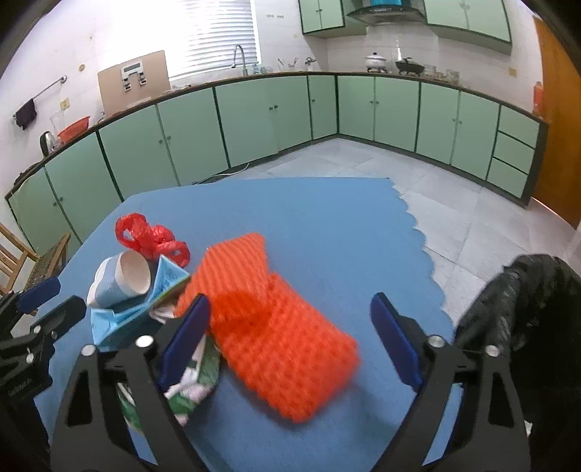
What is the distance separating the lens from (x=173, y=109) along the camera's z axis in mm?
1131

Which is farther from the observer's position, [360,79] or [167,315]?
[360,79]

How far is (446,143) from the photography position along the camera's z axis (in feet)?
4.578

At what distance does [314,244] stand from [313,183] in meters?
0.143

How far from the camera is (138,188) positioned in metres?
1.211

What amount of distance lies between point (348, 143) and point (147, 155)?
6.014 ft

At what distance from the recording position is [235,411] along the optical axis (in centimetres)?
11.5

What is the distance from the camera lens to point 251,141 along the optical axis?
5.392ft

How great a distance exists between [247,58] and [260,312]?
240.0 cm

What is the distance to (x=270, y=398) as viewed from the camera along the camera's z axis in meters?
0.101

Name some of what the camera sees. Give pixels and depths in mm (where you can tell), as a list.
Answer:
- black-lined trash bin (523,312)
- orange foam net (276,326)
- cup (122,280): 167 mm

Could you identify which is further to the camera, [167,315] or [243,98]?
[243,98]

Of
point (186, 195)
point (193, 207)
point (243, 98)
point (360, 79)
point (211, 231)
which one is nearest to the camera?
point (211, 231)

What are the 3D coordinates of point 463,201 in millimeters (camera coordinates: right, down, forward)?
(1146, -241, 1149)

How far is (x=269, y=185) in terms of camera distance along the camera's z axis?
14.11 inches

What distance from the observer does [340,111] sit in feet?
6.776

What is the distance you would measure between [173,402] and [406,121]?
2162 millimetres

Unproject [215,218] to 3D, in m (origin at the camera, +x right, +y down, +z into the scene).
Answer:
(-0.108, -0.026, 0.298)
